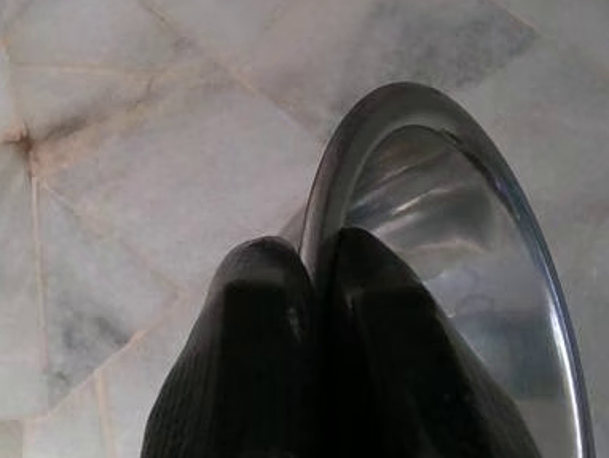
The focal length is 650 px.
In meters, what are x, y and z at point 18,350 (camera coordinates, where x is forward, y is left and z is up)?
(0.705, 0.325, -0.138)

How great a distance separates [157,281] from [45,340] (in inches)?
5.66

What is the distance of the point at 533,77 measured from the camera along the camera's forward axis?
28.64 inches

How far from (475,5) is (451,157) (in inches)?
25.21

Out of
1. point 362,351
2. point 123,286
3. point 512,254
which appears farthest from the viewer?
point 123,286

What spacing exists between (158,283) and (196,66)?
25.8 cm

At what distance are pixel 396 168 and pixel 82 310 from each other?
61.9 cm

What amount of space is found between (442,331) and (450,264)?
118 mm

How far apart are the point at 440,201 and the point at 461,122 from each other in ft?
0.080

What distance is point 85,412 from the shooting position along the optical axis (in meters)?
0.691

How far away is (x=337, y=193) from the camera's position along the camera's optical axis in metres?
0.104

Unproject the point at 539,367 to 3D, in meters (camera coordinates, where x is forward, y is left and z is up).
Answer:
(0.187, -0.066, -0.039)

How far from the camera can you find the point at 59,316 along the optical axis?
0.708 m

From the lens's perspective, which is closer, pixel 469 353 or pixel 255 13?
pixel 469 353

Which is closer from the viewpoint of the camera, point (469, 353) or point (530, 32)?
point (469, 353)

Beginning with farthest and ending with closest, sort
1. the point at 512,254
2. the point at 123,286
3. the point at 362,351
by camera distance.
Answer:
the point at 123,286
the point at 512,254
the point at 362,351

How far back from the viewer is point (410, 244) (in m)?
0.178

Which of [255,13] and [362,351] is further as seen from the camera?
[255,13]

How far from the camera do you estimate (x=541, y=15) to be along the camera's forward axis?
0.741 metres

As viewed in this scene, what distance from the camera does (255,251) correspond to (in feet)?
0.288

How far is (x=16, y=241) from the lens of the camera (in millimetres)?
723

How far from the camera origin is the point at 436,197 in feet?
0.581

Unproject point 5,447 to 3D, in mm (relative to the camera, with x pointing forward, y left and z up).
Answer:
(690, 332, -243)
